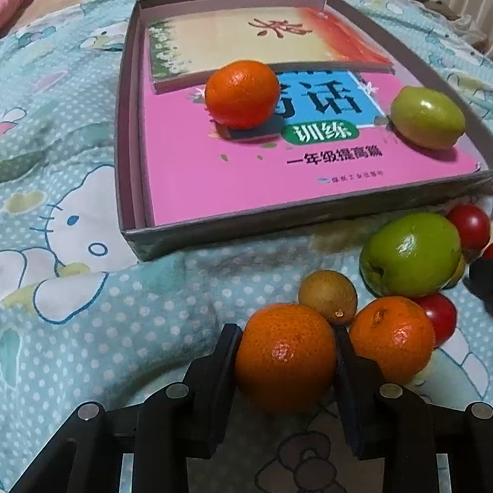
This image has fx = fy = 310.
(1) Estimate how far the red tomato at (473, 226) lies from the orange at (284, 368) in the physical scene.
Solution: 13.6 cm.
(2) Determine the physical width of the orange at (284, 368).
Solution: 3.3 cm.
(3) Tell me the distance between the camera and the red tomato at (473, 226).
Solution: 15.3 cm.
